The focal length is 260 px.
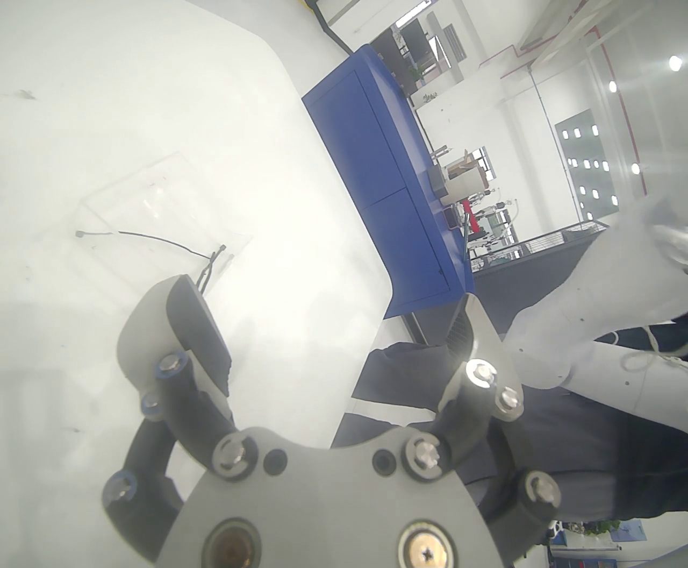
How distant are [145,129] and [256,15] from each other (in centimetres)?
276.5

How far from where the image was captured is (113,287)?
0.175 m

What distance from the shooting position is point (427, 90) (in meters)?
5.307

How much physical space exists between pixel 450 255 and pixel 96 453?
677 millimetres

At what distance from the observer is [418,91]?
534.6 centimetres

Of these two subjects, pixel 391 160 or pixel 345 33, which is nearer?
pixel 391 160

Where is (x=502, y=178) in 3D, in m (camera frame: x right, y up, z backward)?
(3.691, 2.296, -5.472)

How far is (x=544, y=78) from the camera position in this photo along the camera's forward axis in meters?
4.714

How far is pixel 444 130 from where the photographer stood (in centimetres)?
559.5

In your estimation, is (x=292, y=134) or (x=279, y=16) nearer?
(x=292, y=134)

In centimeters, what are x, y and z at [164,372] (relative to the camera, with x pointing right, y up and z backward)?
(-4.9, -2.5, -7.2)

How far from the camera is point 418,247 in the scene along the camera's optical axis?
639 millimetres

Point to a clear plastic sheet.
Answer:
(160,183)

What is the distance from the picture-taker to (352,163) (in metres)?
0.622

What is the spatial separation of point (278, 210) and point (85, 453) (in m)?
0.304

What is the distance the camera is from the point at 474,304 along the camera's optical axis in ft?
0.363

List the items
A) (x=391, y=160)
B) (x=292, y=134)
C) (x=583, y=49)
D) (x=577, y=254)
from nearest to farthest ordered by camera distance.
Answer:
(x=292, y=134) → (x=391, y=160) → (x=577, y=254) → (x=583, y=49)

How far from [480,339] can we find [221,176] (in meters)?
0.305
